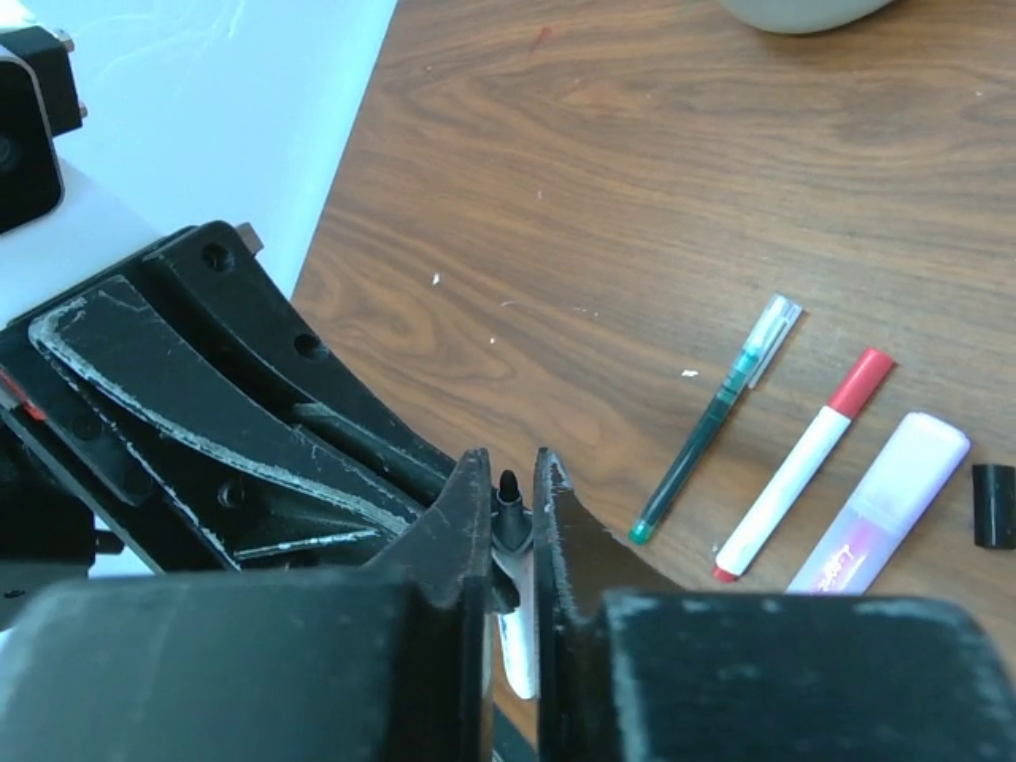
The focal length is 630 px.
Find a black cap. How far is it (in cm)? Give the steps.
Pixel: (992, 480)
Opposite edges: (993, 464), (993, 548)
Apparent size = 548 − 464 = 84 px
Real size ≈ 3.0 cm
Depth = focal length × real size / apparent size = 630 × 3.0 / 84 = 22.5 cm
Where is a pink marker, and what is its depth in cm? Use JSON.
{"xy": [923, 453], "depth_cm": 23.3}
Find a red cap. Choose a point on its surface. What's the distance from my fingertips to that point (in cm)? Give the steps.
Where the fingertips would meet: at (514, 466), depth ≈ 14.9 cm
Red cap: at (873, 365), depth ≈ 25.7 cm
Forward = object depth − fingertip depth = 25.7 − 14.9 = 10.8 cm
Right of the fingertips ≈ 14.8 cm
Down from the fingertips ≈ -2.8 cm
Straight-line distance = √(forward² + right² + down²) = √(10.8² + 14.8² + (-2.8)²) = 18.5 cm
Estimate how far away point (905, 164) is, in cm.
27.0
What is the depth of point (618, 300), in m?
0.363
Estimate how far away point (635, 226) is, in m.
0.363
